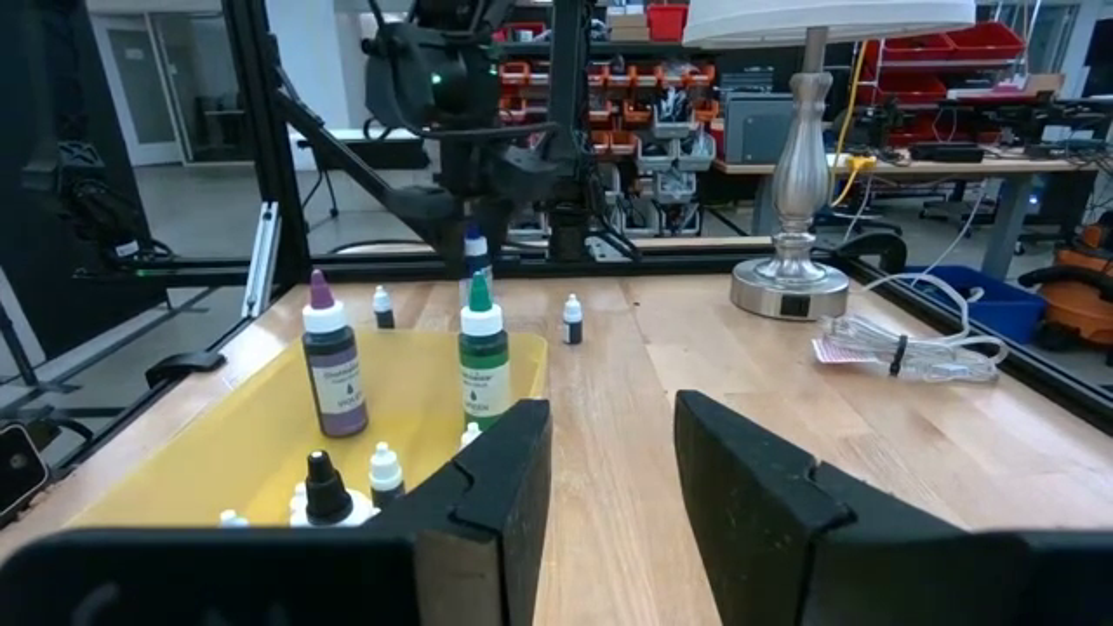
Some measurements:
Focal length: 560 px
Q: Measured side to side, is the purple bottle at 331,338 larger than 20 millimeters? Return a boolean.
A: True
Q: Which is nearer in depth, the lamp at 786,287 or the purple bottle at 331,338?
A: purple bottle
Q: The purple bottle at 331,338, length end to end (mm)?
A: 118
